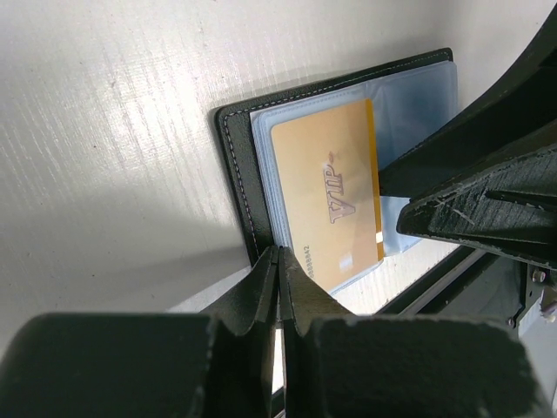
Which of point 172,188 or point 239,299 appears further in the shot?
point 172,188

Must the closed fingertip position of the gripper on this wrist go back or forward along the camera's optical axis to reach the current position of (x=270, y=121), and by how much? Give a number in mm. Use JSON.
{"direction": "back", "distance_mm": 22}

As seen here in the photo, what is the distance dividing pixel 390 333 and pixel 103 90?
10.7cm

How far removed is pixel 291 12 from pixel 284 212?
7.9cm

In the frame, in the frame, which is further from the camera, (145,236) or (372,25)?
(372,25)

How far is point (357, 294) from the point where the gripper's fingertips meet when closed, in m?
0.070

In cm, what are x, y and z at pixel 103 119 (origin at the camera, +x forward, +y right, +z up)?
(10.4, -5.4, 2.9)

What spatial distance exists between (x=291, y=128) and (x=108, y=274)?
84mm

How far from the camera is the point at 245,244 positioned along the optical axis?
0.465 ft

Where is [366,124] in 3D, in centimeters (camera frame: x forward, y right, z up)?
(15.4, 3.9, 4.1)

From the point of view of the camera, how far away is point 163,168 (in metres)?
0.117

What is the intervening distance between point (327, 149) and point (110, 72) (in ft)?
0.277

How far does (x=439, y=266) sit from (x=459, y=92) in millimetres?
119

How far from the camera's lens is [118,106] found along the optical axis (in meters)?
0.105

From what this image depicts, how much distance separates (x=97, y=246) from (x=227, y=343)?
8.7 cm

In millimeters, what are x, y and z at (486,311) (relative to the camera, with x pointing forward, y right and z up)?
(301, 184, -86)

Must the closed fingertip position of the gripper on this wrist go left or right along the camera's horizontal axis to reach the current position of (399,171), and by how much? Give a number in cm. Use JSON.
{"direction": "right", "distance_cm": 6.0}

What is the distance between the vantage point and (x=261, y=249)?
143 mm

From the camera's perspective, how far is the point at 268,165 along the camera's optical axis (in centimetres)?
13.2

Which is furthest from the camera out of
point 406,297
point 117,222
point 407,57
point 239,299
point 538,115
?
point 406,297

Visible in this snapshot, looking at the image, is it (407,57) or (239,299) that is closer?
(239,299)

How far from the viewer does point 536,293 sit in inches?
14.10

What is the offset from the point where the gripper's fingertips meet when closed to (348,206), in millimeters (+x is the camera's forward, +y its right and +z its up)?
(11, 34, 21)

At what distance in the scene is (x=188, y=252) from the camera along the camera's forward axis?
0.421 ft

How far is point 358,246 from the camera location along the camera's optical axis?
0.562 feet

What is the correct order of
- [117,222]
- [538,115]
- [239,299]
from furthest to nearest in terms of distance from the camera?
[538,115] → [117,222] → [239,299]

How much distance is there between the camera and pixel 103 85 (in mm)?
102
